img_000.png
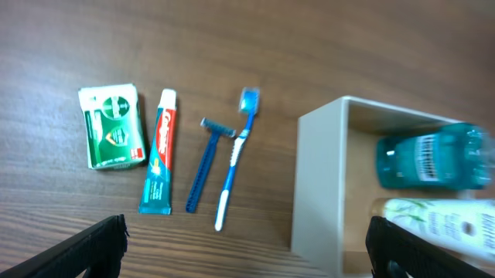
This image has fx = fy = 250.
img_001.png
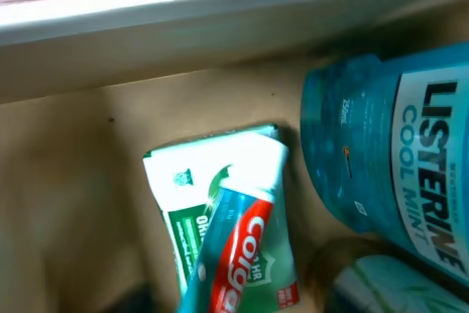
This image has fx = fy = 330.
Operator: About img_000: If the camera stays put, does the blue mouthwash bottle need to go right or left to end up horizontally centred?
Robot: Left
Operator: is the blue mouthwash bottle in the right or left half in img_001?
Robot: Right
